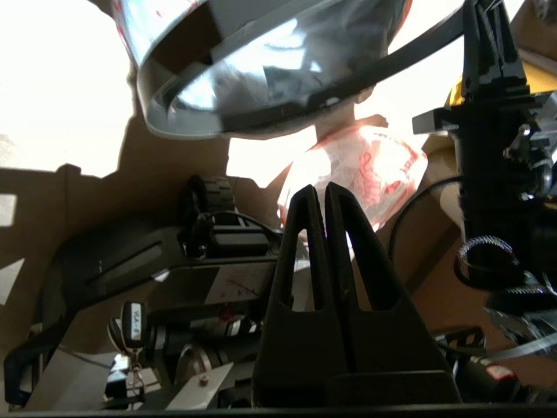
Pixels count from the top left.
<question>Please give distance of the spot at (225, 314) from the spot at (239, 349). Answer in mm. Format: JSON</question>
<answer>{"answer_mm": 119}</answer>
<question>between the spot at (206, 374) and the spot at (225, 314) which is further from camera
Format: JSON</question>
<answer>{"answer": "spot at (225, 314)"}</answer>
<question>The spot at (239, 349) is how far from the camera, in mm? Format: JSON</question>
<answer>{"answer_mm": 503}</answer>
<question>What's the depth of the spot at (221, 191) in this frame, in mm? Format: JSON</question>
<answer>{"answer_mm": 659}</answer>
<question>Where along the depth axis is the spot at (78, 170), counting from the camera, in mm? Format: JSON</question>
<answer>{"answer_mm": 624}</answer>
